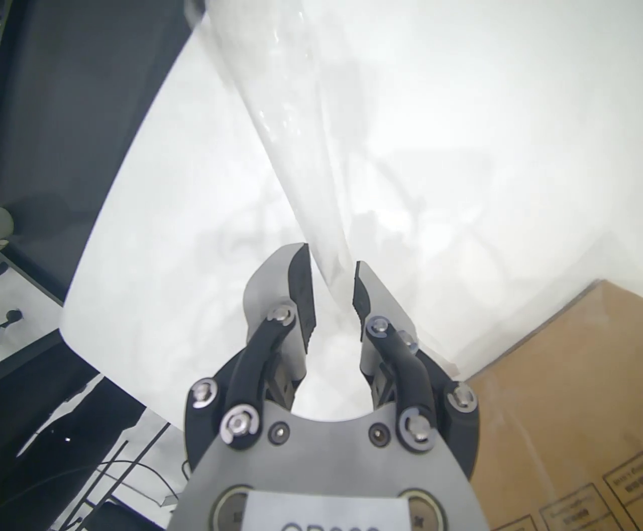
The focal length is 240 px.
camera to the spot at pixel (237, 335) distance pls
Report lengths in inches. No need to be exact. 9 in
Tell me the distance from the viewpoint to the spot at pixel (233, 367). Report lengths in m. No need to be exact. 0.08 m
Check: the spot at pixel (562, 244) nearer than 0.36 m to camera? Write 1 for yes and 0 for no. 1
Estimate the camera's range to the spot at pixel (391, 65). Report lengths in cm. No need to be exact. 14 cm
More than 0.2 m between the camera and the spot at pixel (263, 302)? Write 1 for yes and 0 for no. 0
